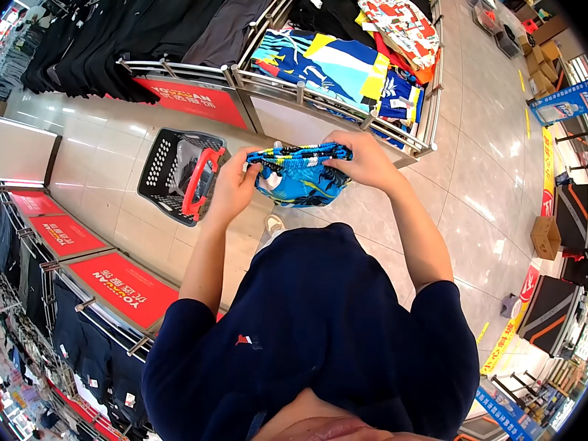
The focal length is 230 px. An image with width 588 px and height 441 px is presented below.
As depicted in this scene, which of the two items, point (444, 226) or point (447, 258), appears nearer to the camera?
point (447, 258)

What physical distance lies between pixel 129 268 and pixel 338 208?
147.9 cm

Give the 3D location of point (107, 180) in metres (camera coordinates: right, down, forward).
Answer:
(-1.579, -0.342, 1.420)

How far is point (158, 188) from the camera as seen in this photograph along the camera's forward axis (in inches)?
43.35

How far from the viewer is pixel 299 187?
0.450 metres

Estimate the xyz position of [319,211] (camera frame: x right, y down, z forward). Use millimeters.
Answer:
(161, -55, 1421)

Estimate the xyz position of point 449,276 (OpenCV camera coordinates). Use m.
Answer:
(0.293, 0.103, 0.342)

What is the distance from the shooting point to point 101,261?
106.4cm

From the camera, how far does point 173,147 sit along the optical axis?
110.0 cm

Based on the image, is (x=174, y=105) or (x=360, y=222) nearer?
(x=174, y=105)

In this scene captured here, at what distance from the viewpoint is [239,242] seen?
1438 mm

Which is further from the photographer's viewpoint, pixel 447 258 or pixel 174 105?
pixel 174 105

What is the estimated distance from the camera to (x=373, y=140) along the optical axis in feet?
1.041

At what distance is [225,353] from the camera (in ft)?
0.736

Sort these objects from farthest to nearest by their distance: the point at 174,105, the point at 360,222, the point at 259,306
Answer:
the point at 360,222, the point at 174,105, the point at 259,306

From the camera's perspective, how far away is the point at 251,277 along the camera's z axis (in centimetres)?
41.7

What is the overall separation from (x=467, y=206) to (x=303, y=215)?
132.7cm

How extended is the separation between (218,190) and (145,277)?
132.1 cm

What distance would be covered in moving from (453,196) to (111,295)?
236.5 cm

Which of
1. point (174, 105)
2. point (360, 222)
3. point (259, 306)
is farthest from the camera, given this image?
point (360, 222)

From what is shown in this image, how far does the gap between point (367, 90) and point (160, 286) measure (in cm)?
156.2

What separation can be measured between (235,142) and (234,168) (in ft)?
4.527

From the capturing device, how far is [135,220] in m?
1.419
